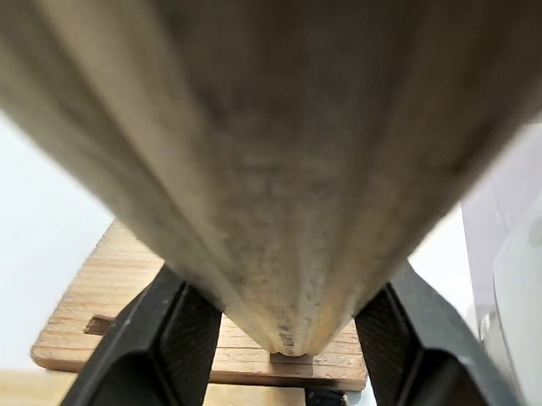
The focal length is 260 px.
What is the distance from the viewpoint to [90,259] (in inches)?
8.84

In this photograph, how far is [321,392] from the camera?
6.43 inches

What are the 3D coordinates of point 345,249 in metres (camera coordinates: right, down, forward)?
(0.014, 0.006, 0.051)

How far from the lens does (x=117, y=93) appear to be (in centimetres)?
3.4

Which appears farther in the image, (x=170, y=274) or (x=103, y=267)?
(x=103, y=267)

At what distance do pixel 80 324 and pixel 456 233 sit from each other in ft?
1.18

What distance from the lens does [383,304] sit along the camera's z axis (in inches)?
2.52

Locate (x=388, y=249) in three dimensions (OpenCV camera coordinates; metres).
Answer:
(0.022, 0.006, 0.051)

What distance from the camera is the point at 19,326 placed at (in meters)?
0.20

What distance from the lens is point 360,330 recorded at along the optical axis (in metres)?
0.08

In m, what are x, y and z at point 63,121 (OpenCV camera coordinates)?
(-0.031, -0.014, 0.037)

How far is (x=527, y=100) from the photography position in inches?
1.32

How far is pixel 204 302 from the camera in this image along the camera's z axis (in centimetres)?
7.2

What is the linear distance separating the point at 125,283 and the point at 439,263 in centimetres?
28.9

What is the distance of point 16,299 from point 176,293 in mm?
259

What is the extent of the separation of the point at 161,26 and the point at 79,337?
227 millimetres

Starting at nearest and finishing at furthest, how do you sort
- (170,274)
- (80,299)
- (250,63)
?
(250,63), (170,274), (80,299)

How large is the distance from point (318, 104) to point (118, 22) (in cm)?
2.5

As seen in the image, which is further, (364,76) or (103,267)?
(103,267)

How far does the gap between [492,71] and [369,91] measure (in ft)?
0.05

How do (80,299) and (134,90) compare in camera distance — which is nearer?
(134,90)

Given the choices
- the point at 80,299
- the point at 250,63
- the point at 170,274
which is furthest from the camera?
the point at 80,299

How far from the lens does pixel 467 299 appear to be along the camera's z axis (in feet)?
0.75
